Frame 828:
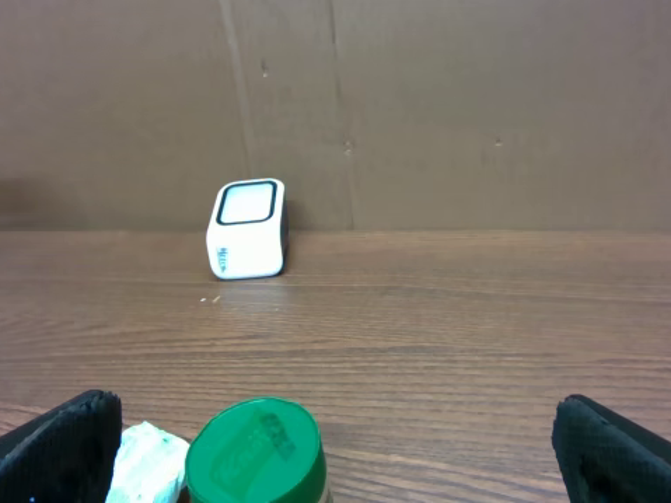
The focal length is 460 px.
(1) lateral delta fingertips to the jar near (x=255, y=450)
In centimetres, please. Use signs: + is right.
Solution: -4
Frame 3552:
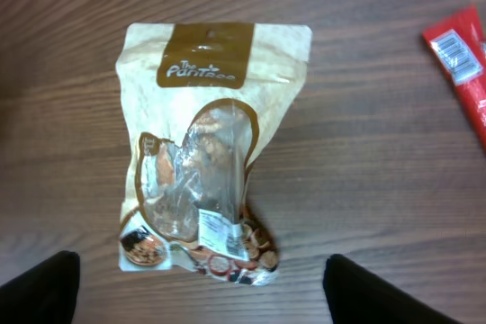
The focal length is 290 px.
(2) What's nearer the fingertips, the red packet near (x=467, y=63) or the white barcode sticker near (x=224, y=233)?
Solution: white barcode sticker
